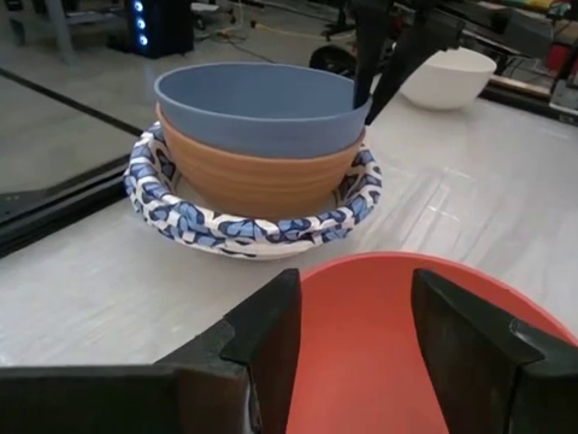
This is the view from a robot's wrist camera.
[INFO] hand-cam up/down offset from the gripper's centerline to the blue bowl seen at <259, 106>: Up by 3 centimetres.
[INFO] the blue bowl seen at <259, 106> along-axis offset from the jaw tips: 25 centimetres.
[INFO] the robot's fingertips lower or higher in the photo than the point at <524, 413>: Higher.
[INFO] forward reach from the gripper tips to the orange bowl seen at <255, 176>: 14 centimetres.
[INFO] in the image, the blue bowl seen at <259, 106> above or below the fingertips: Above.
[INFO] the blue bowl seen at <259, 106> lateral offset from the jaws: Left by 6 centimetres.
